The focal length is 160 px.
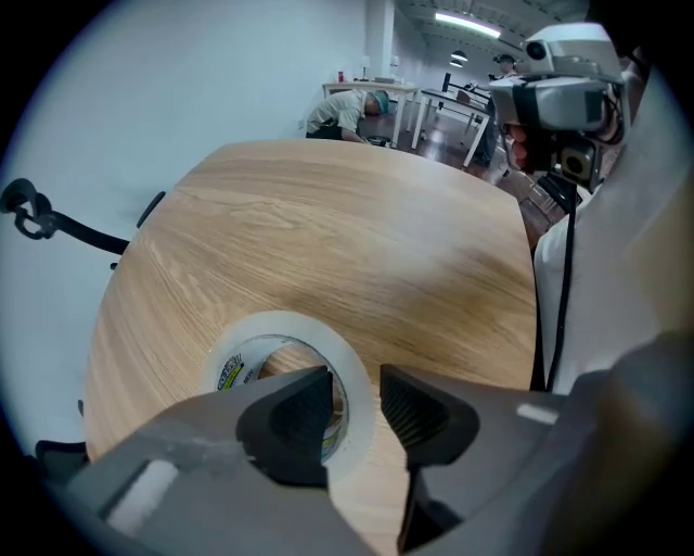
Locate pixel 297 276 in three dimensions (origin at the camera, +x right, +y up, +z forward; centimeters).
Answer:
(-5.0, 0.4, 15.5)

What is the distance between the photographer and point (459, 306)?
0.137 m

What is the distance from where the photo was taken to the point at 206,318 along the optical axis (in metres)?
0.138

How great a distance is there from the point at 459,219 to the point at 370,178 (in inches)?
5.34

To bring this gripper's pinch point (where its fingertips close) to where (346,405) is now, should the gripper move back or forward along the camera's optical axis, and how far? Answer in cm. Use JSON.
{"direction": "back", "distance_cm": 3.6}

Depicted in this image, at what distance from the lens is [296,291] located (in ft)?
0.487

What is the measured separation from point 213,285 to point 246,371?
4.36 inches

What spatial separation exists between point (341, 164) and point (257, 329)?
0.267 meters

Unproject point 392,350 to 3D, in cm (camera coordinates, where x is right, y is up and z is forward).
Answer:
(3.5, -5.7, 12.6)

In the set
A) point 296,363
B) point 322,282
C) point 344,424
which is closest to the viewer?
point 344,424

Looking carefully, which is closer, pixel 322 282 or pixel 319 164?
pixel 322 282

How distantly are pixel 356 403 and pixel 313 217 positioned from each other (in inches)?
7.25

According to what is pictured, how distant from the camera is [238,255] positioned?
0.550 feet

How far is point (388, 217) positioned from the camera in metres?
0.182

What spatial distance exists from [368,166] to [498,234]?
216mm

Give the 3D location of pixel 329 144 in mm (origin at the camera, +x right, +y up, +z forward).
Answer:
(-41, 272, 272)

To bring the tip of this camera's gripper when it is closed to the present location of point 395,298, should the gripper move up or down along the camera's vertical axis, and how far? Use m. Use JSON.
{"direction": "up", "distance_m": 0.038}

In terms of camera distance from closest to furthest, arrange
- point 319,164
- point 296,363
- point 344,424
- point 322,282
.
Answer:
point 344,424 → point 296,363 → point 322,282 → point 319,164

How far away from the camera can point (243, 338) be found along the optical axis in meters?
0.087

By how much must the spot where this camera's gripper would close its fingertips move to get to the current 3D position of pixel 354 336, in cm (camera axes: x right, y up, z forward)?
(-0.4, 0.8, 2.1)

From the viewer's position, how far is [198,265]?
165 millimetres

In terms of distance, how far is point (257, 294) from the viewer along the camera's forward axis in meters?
0.148

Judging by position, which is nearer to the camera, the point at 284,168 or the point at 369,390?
the point at 369,390

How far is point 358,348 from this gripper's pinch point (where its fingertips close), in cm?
1.8

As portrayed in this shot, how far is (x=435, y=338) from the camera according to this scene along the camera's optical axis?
128mm

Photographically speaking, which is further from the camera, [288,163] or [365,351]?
[288,163]

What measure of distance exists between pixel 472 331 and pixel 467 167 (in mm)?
2230
